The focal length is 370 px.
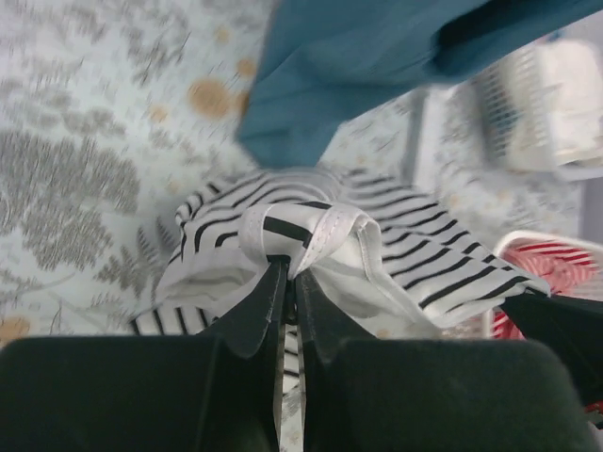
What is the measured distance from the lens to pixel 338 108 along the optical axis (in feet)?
1.122

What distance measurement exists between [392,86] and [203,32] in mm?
199

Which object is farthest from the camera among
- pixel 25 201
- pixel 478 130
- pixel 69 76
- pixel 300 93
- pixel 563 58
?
pixel 563 58

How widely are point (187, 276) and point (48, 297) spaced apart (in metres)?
0.144

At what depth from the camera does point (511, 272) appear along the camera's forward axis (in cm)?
27.5

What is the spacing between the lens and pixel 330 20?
0.327 m

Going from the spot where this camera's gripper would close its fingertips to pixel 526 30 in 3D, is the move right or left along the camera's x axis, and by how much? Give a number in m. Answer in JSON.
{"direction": "right", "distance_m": 0.126}

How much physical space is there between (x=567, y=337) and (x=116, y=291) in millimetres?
342

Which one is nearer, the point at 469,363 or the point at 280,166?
the point at 469,363

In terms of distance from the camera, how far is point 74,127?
0.973 feet

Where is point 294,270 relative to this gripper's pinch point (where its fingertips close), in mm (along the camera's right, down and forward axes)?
(1, -3, -13)

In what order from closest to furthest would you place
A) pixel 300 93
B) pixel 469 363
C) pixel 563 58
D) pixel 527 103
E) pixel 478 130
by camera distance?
pixel 469 363 → pixel 300 93 → pixel 527 103 → pixel 478 130 → pixel 563 58

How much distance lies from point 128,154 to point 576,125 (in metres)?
0.658

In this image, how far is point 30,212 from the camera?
27.8 centimetres

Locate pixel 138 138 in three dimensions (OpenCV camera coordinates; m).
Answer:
(-0.135, -0.079, 0.320)

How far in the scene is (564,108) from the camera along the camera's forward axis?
59.1 cm

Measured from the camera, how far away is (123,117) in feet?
1.035

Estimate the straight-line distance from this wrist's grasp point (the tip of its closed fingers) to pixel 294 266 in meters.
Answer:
0.011

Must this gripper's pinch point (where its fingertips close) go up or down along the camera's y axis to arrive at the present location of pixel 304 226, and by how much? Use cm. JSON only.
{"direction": "up", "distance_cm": 1.9}

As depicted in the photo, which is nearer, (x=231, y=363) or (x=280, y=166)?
(x=231, y=363)

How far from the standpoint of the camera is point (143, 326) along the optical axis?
311 millimetres

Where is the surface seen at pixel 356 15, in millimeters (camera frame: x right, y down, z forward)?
(51, -175, 300)

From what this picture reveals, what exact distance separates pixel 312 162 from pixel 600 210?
0.677 metres

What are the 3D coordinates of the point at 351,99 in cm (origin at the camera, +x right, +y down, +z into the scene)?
(5.2, -11.7, 33.0)

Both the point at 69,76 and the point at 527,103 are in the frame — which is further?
the point at 527,103

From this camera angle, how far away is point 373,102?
31.3 cm

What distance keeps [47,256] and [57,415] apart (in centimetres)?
30.4
